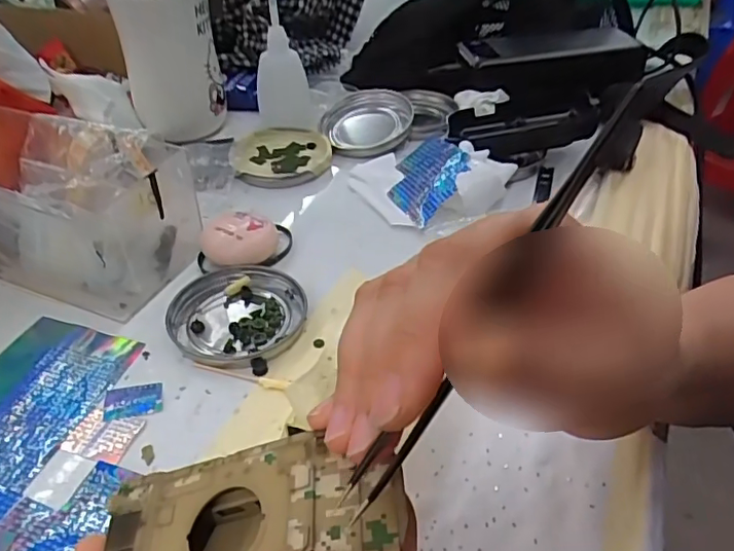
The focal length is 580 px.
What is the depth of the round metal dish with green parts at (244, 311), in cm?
34.1
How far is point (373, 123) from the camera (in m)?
0.484
